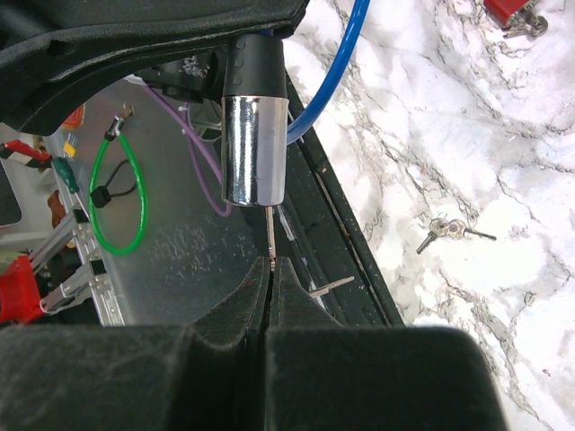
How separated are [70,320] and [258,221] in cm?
70.5

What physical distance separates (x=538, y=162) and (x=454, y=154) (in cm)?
7.1

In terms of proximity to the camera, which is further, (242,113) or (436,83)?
(436,83)

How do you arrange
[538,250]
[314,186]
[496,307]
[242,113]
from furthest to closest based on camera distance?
[314,186] > [496,307] > [538,250] > [242,113]

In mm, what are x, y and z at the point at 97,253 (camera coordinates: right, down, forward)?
(-398, 75, 725)

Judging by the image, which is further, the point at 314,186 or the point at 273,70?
the point at 314,186

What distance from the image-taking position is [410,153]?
0.373 m

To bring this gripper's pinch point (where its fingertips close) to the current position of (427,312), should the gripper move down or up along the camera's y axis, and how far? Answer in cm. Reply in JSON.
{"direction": "down", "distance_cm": 8.2}

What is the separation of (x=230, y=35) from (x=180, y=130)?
46.6cm

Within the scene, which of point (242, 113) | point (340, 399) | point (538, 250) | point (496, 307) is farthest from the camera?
point (496, 307)

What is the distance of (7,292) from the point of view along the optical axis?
85.1 centimetres

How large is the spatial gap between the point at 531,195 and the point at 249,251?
1.113ft

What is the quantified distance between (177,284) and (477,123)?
49.5cm

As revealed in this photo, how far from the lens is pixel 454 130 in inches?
13.71

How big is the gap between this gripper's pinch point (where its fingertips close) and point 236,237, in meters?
0.369

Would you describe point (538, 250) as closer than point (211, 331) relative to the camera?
No

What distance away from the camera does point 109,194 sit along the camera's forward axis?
678 mm

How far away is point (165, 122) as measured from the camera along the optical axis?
1.877 ft

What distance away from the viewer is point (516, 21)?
314mm

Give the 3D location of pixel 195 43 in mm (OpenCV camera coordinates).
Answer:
(-34, -62, 125)

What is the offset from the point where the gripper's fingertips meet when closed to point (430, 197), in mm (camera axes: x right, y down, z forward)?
(152, -40, 216)

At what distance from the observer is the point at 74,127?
2.340 ft

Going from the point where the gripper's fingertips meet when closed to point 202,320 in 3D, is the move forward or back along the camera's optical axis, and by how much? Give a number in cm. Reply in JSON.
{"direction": "back", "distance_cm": 6.7}

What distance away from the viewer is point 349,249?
0.422m

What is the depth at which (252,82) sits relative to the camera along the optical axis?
0.120 m

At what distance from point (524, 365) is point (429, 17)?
0.352m

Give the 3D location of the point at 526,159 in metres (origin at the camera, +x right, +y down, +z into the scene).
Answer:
(0.216, -0.053, 0.317)
